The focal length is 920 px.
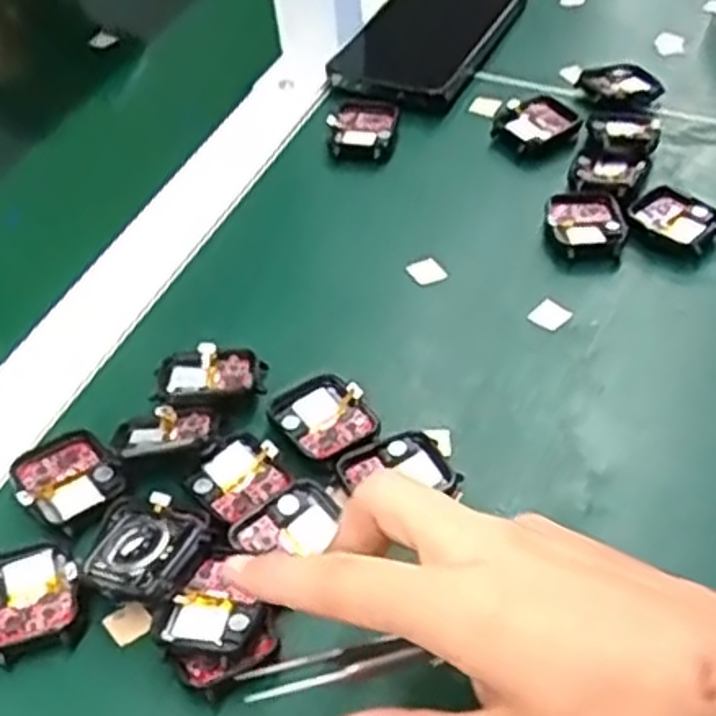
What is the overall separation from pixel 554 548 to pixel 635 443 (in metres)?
0.136

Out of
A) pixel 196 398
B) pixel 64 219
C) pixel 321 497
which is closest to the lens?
pixel 321 497

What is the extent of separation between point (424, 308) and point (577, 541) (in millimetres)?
206

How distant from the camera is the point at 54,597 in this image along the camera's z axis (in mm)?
342

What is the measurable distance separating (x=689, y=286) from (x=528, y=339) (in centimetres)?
8.9

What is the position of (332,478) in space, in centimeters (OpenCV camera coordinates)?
(-1.0, 5.1, 37.5)

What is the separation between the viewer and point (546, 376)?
42.1cm

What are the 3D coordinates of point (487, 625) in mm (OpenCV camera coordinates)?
(37, 75, 246)

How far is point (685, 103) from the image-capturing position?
0.574 metres

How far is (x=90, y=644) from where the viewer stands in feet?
1.100

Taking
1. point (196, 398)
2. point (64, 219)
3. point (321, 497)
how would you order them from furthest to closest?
point (64, 219), point (196, 398), point (321, 497)

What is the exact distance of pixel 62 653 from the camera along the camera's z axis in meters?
0.333

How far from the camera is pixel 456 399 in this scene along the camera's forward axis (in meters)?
0.418

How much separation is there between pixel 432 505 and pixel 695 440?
0.168 meters

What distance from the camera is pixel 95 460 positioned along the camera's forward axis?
391mm

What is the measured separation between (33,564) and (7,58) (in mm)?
1296

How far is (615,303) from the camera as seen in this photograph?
450 mm

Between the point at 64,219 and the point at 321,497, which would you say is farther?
the point at 64,219

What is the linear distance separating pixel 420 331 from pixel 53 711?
0.778ft

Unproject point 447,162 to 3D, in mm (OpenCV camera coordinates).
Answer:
(53, -106, 554)

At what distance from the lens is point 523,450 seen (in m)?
0.391

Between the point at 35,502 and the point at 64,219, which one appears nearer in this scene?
the point at 35,502
